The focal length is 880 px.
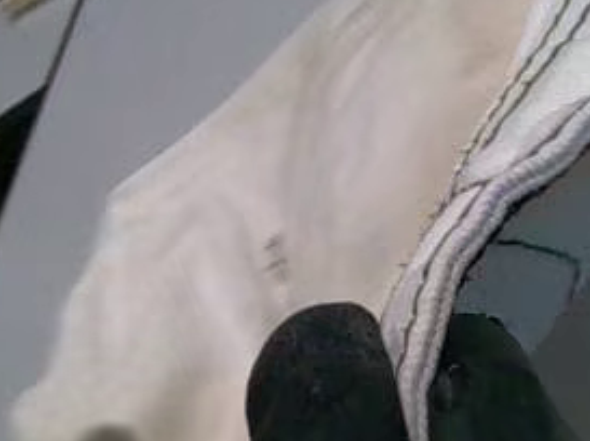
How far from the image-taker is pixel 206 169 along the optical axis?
0.40m

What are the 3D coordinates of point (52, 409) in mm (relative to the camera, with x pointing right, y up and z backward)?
(-101, -79, -364)

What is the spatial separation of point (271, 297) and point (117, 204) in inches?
6.08

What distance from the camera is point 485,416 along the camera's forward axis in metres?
0.07

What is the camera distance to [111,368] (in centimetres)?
34.9

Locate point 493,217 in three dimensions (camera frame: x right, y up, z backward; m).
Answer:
(0.018, 0.000, -0.081)

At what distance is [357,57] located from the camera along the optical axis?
326 millimetres

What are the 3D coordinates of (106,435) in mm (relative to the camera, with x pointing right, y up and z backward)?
(-72, -82, -332)

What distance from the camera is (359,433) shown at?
0.216 ft

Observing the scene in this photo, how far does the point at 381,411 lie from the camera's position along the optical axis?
0.07 metres

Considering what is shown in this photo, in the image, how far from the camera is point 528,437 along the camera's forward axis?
2.57 inches

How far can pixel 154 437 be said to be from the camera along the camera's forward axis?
30.4 centimetres

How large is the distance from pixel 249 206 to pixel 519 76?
25.2 cm

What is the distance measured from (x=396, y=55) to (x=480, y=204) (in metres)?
0.23

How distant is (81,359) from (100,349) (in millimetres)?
12

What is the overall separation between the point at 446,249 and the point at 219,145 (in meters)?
0.33

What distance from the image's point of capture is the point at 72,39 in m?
0.74
